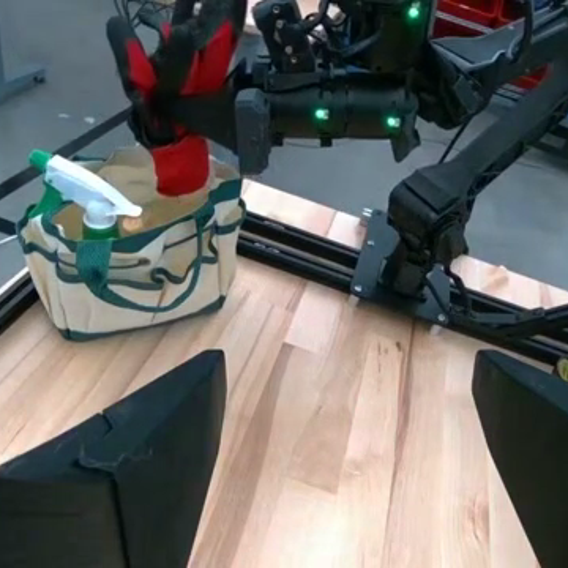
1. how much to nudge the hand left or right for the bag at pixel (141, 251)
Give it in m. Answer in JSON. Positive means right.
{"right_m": -0.152}
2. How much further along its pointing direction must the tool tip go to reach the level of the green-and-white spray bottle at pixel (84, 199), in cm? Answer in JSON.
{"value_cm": 32.6}
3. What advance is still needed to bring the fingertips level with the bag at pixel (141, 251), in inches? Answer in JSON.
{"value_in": 12.5}
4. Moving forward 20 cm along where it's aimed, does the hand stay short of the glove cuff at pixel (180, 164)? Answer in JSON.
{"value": true}
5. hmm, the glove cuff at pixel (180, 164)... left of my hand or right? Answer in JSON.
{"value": "left"}
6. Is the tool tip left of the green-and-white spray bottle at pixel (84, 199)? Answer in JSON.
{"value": false}
